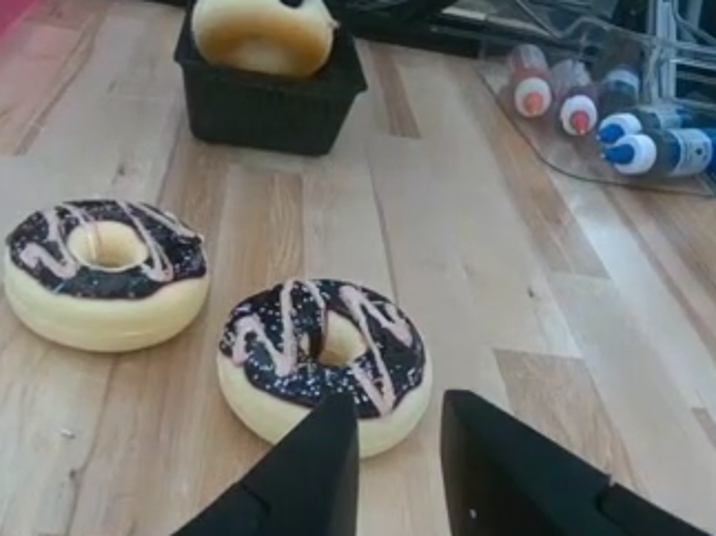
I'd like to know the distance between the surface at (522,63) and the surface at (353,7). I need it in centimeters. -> Best guess: 18.8 centimeters.
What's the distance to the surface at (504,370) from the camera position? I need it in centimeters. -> 32.7 centimeters.
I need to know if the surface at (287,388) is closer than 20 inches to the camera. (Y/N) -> Y.
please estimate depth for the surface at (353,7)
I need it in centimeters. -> Roughly 69.6 centimeters from the viewpoint.
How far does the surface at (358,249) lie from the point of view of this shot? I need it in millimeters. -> Around 386 millimeters.
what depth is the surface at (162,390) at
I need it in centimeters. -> The surface at (162,390) sits about 27.3 centimeters away.
